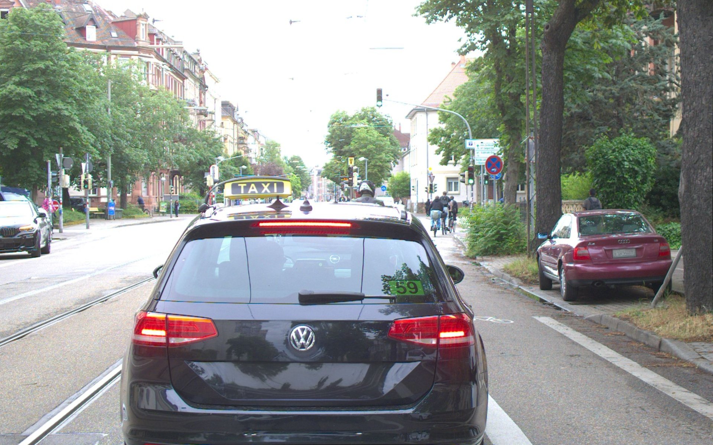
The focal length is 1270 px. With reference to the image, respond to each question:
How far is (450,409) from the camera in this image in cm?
559

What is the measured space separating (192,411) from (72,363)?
6415 mm

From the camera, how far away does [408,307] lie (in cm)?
554

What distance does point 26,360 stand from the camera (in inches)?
469

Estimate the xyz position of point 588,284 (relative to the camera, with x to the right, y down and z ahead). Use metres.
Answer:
(3.59, 1.01, 19.53)

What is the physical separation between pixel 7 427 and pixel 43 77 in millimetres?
72532

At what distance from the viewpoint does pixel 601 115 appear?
1565 inches

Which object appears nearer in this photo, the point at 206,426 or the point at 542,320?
the point at 206,426

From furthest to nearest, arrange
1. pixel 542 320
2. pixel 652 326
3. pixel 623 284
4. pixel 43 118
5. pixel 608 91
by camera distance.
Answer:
pixel 43 118 > pixel 608 91 > pixel 623 284 > pixel 542 320 > pixel 652 326

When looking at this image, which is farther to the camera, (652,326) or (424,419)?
(652,326)

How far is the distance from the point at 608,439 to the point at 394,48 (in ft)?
172

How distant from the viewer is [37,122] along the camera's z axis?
76.4m

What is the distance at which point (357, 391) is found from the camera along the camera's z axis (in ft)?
18.2

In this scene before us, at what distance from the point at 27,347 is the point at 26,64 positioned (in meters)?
67.3

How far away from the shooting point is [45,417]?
875cm

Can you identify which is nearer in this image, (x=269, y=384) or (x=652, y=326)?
(x=269, y=384)

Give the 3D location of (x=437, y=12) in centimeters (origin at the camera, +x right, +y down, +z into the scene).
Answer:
(257, -633, 3941)

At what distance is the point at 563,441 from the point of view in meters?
8.19

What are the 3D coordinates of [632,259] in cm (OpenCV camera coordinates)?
(422, 63, 1931)

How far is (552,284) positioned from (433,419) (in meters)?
17.5

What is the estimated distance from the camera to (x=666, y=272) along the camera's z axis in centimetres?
1927

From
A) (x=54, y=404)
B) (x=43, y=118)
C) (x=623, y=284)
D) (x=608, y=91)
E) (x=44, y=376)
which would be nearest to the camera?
(x=54, y=404)

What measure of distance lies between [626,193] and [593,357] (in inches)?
980
